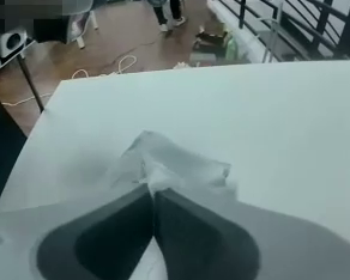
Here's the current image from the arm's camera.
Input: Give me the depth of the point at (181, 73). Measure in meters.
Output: 0.364 m
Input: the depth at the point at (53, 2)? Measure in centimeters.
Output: 6.9 cm
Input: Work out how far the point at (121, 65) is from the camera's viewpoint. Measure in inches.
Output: 72.2 in
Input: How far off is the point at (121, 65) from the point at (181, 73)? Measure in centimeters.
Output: 172.8 cm
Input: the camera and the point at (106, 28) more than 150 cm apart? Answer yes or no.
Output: Yes
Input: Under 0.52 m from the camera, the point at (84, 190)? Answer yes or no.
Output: Yes
